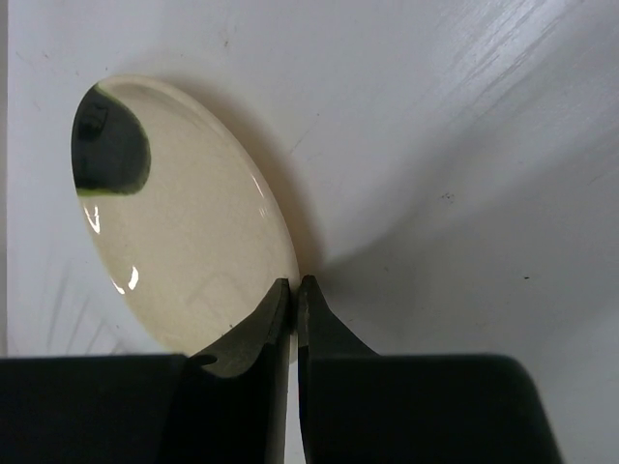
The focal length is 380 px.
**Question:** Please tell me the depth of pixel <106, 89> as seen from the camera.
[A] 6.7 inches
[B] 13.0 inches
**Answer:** [A]

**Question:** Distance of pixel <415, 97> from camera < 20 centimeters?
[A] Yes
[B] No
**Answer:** [A]

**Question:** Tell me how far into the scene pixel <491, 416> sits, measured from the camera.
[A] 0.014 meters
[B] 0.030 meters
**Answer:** [B]

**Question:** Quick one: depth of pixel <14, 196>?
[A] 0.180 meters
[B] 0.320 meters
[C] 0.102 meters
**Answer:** [B]

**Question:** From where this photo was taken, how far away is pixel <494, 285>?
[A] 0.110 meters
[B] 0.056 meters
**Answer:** [A]

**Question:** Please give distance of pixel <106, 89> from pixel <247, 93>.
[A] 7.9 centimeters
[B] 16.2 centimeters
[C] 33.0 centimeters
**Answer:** [A]

